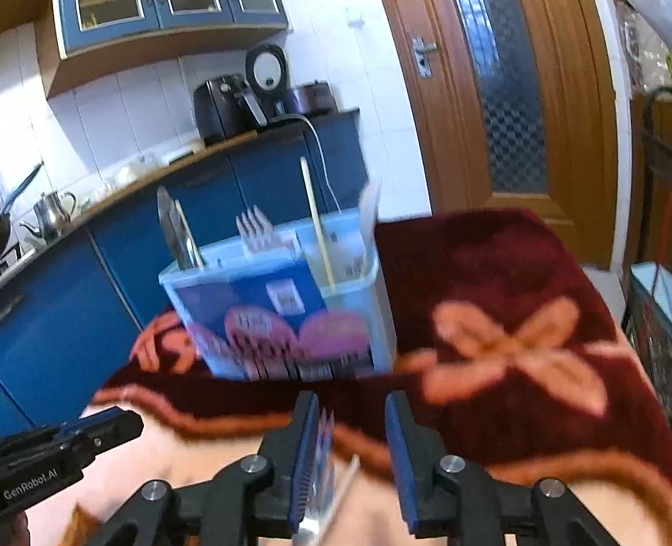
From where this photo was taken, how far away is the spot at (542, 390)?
About 19.0 cm from the camera.

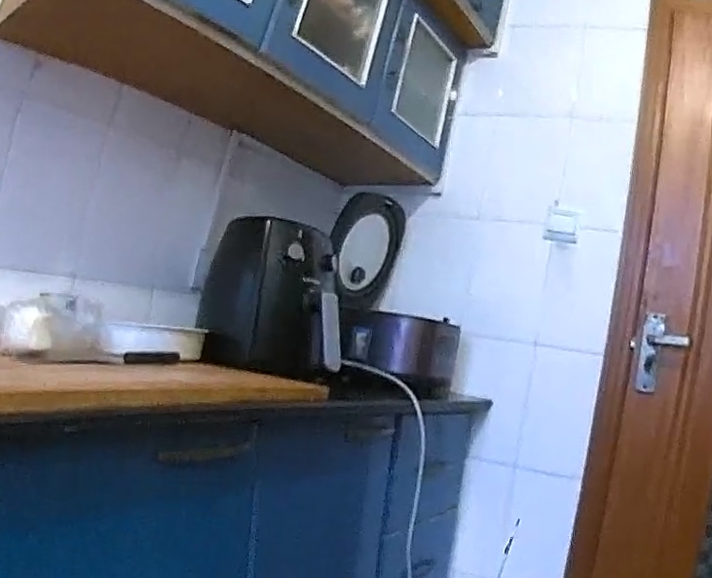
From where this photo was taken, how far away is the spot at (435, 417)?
About 122.9 cm from the camera.

